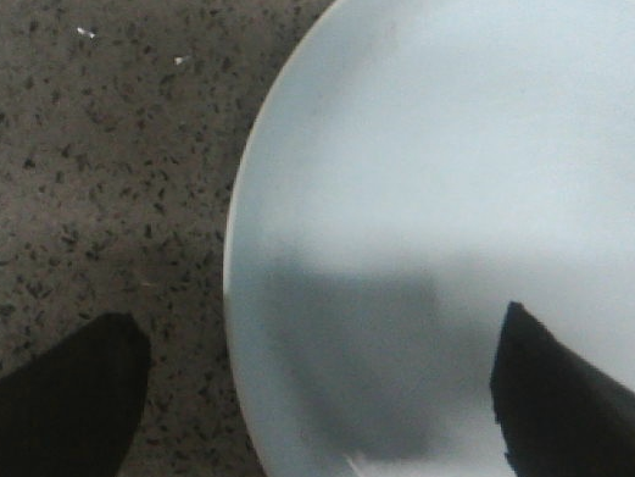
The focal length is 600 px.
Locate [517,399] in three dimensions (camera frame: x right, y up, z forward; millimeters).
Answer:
(34, -28, 103)

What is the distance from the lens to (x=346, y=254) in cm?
15.5

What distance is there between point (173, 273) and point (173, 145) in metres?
0.03

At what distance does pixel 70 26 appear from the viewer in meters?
0.15

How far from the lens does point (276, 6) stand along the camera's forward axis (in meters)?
0.16

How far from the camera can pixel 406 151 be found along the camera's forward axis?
0.16 metres

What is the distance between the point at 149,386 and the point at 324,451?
4.6 centimetres

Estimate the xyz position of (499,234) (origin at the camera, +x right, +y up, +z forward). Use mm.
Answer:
(49, 1, 162)

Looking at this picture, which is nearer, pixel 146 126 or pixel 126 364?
pixel 126 364

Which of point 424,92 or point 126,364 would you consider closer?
point 126,364

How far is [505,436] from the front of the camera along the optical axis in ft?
0.35

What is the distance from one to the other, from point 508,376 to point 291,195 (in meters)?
0.06

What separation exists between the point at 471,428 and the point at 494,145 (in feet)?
0.25

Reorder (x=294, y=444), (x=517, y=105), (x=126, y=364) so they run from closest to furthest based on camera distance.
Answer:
1. (x=126, y=364)
2. (x=294, y=444)
3. (x=517, y=105)

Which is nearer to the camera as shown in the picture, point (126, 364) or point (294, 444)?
point (126, 364)

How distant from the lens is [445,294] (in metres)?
0.16

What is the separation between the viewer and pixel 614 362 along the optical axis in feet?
0.54

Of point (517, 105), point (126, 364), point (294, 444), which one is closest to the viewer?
point (126, 364)

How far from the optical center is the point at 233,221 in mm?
134

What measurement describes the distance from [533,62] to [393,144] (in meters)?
0.05

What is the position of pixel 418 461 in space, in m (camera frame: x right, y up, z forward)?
(0.026, -0.057, 0.156)

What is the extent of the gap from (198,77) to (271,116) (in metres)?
0.03

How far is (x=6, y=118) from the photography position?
0.488 ft
